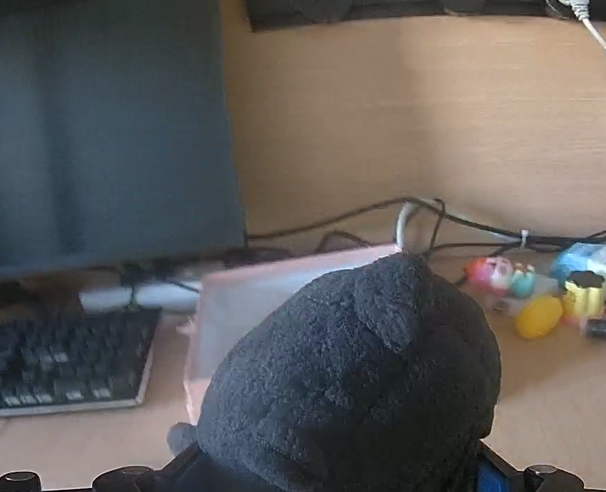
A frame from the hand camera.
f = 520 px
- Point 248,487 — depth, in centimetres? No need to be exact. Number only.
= 11
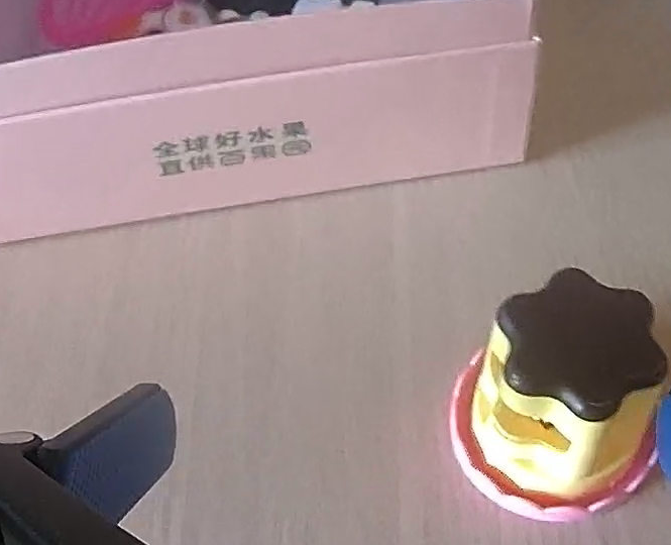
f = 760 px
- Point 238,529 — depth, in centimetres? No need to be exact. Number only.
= 18
